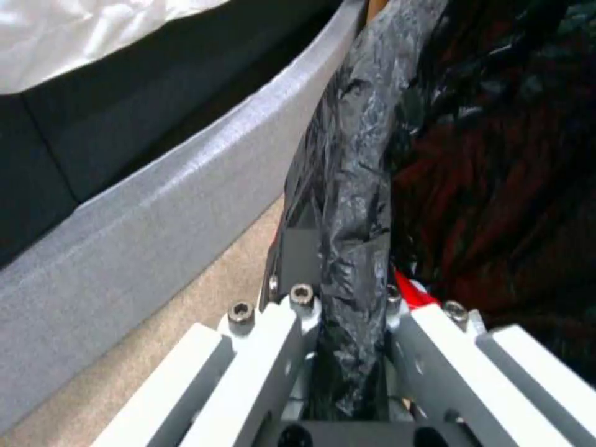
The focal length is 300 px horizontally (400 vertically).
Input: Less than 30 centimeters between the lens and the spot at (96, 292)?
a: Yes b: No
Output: b
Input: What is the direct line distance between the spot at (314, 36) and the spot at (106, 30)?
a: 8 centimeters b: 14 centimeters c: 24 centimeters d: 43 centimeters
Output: d
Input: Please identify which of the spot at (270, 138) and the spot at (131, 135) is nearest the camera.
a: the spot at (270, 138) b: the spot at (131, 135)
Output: b
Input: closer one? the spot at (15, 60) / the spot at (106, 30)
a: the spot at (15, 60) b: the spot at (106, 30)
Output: a
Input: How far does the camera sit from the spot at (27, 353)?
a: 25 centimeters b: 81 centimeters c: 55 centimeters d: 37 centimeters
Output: d
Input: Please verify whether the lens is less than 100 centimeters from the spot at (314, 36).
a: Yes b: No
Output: a
